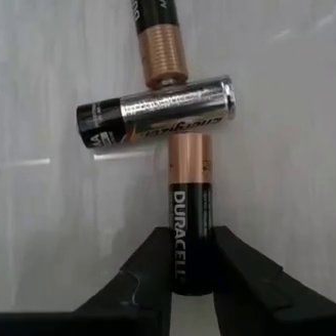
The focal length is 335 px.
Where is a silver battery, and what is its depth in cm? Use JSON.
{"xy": [154, 110], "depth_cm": 9.9}
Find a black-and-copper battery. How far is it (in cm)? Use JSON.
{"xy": [190, 195], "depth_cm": 9.7}
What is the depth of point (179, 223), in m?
0.097
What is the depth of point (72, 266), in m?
0.111
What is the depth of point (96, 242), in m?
0.110
